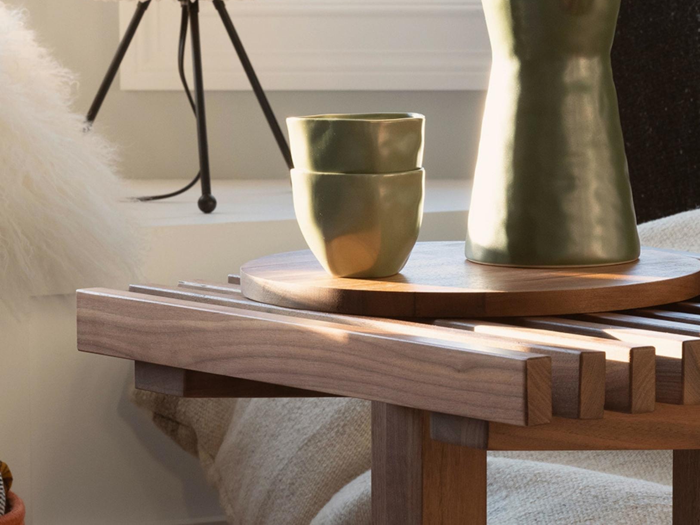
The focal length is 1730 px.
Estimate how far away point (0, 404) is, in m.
1.838
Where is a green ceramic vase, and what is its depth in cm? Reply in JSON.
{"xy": [550, 128], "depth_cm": 123.5}
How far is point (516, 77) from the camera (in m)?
1.251
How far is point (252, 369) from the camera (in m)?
1.100
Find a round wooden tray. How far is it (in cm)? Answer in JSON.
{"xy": [470, 286], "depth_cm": 113.9}
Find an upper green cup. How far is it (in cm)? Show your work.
Position in the image: (357, 142)
Opposite edges: (290, 142), (422, 142)
Size in the image = 422 − 290 = 132 px
Real size ≈ 9.1 cm
Depth = focal length × real size ÷ size in the image = 1730 × 9.1 ÷ 132 = 119.3 cm
